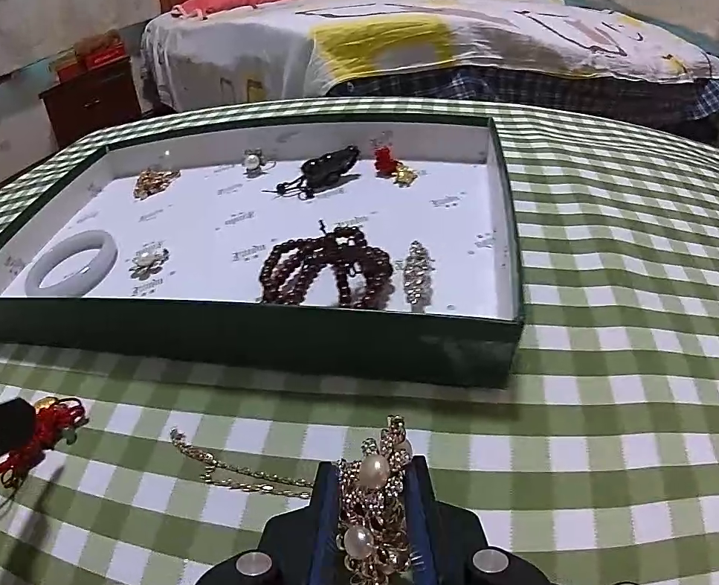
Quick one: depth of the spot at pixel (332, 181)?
Around 30.1 centimetres.
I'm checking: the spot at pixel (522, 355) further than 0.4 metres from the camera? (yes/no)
no
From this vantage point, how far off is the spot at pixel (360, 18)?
The depth is 60.0 centimetres.
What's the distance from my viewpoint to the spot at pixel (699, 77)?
Looks like 94.7 centimetres.
